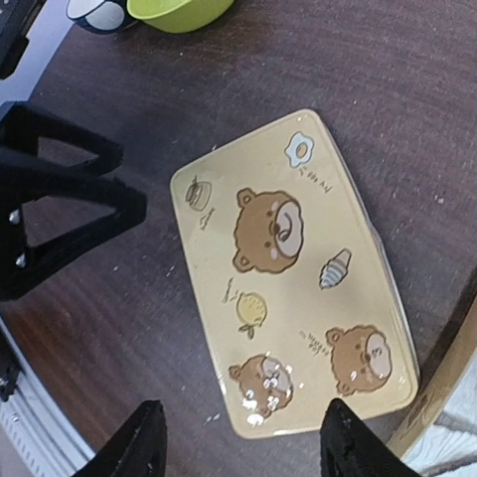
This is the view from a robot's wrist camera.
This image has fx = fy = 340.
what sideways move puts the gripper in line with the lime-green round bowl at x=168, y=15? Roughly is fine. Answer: Left: 6 cm.
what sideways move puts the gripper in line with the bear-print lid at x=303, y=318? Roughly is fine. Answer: Right: 4 cm.
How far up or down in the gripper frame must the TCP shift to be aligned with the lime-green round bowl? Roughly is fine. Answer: Up: 16 cm.
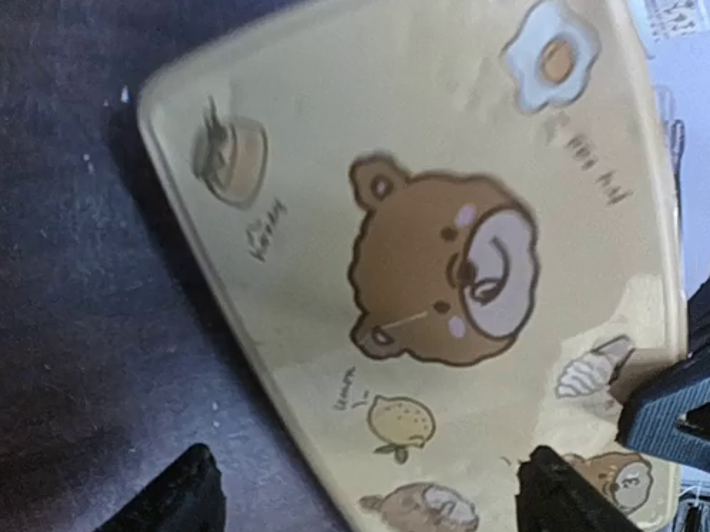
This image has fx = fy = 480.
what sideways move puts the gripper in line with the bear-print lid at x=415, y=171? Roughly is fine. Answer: Right: 1 cm.
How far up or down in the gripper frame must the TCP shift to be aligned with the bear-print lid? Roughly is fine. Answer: Up: 6 cm.
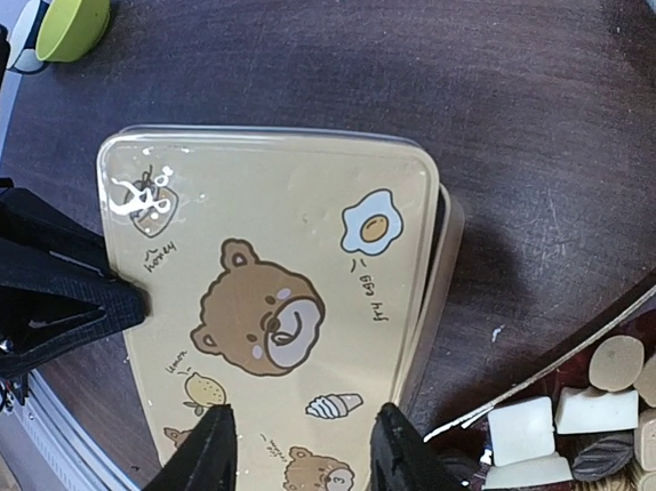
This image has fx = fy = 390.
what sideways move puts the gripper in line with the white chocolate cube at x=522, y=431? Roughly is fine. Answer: Right: 9 cm.
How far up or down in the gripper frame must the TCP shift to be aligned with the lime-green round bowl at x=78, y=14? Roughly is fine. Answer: Up: 15 cm.
